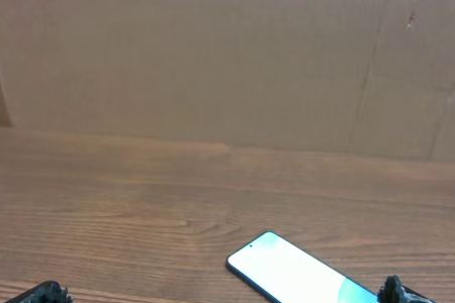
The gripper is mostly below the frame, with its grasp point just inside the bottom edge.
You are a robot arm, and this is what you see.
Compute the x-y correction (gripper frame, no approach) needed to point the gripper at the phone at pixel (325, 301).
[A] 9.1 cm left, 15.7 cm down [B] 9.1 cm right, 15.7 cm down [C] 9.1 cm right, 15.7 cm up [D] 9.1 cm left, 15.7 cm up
[B] 9.1 cm right, 15.7 cm down
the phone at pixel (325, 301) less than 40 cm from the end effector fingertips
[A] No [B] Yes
[B] Yes
